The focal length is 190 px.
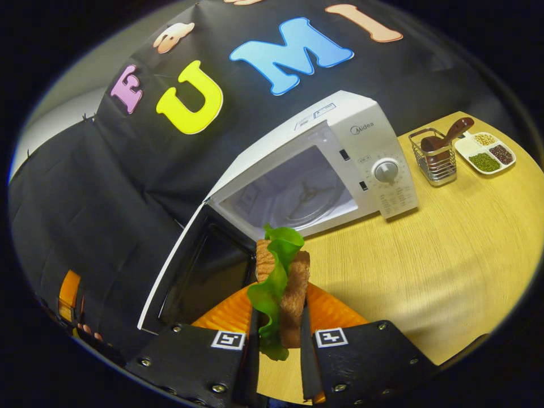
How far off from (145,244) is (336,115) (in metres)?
1.377

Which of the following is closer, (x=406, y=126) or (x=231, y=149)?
(x=406, y=126)

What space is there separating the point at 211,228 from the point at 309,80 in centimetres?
56.9

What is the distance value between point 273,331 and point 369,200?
309mm

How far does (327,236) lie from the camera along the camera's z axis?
15.12 inches

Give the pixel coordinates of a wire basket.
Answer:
[435, 161]

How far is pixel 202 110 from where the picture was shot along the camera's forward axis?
576mm

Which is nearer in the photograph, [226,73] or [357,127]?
[357,127]

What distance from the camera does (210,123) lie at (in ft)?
2.013

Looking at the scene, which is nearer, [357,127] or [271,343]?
[271,343]

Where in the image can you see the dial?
(385, 170)

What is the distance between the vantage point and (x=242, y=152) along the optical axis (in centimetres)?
60.5

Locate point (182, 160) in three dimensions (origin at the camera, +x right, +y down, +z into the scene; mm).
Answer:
(-410, -229, 743)

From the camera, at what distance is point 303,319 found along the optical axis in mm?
82

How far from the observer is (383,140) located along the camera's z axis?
0.209 meters

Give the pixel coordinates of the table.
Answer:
(441, 260)

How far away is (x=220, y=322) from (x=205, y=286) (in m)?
0.226

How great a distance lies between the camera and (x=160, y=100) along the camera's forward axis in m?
0.558

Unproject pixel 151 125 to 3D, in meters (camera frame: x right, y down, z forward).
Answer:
(-0.572, -0.422, 0.646)

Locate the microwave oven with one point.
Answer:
[310,170]

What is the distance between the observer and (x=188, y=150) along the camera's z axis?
0.706 metres
